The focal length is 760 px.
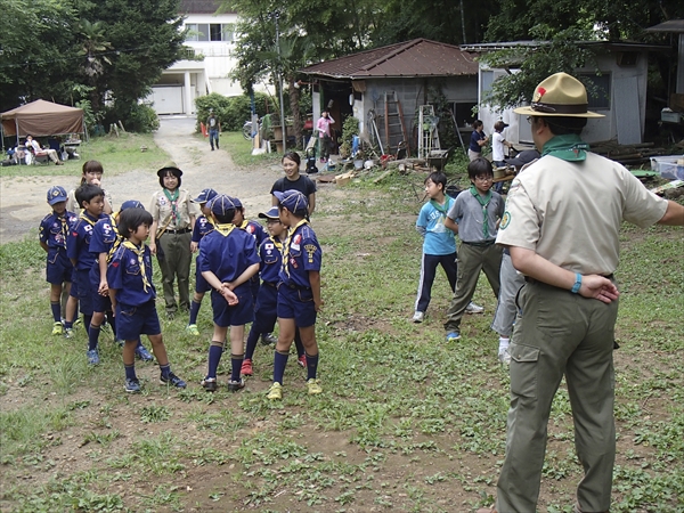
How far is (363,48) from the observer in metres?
30.0

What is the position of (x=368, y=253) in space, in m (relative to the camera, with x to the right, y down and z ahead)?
(0.41, -0.04, 11.73)

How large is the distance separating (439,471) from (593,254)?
1.90m

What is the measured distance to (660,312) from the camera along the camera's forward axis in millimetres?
7750

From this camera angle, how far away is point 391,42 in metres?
28.3

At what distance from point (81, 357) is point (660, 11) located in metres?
16.9

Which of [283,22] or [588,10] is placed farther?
[283,22]

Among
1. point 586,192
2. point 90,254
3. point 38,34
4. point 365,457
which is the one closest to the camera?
point 586,192

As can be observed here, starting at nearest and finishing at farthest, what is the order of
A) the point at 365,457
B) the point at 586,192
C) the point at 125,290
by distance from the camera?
the point at 586,192, the point at 365,457, the point at 125,290

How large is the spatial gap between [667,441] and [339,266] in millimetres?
6475

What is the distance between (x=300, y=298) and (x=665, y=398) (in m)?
2.86

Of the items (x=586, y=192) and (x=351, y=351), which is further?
(x=351, y=351)

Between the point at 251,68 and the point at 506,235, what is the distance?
2938 cm

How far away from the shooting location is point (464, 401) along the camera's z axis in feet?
19.0

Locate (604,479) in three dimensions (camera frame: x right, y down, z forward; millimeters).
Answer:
(1274, 1081, 3682)

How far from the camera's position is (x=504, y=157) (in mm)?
18078

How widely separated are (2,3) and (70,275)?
2675 cm

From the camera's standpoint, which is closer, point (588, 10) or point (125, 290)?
point (125, 290)

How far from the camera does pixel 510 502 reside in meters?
3.64

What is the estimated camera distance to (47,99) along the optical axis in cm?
3659

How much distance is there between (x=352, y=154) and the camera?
902 inches

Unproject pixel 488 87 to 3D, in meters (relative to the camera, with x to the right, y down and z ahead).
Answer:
(3.99, -4.61, 20.66)

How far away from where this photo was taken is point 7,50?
33562 mm
